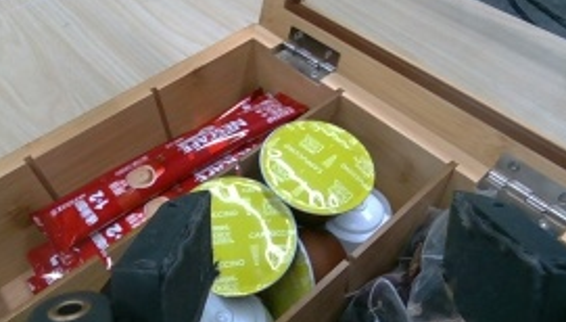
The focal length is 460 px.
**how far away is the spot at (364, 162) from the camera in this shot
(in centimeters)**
21.4 centimeters

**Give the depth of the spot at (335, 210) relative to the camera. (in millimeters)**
195 millimeters

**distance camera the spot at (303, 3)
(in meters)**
0.265 meters

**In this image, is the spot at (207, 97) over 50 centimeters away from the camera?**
nope

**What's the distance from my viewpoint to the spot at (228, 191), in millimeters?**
198 millimeters

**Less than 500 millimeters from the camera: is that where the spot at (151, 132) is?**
yep

